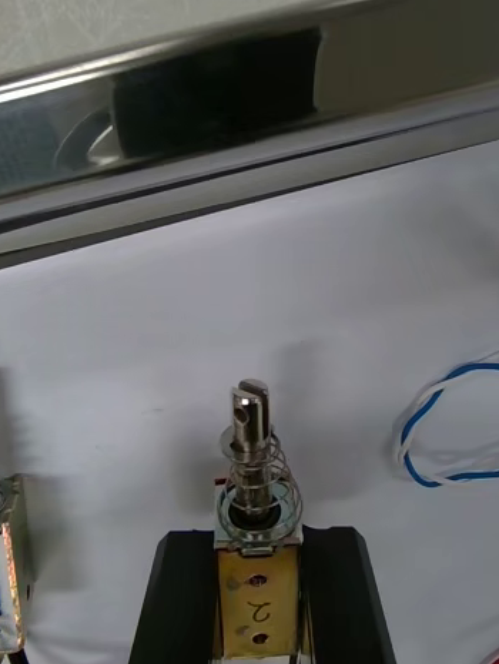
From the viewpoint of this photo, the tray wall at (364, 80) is 57 mm away.
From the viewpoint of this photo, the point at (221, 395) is 106 mm away.
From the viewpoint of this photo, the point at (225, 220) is 92 mm away.
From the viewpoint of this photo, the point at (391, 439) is 112 mm away.
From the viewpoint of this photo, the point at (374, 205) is 93 mm away.
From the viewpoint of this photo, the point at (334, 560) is 93 mm away.
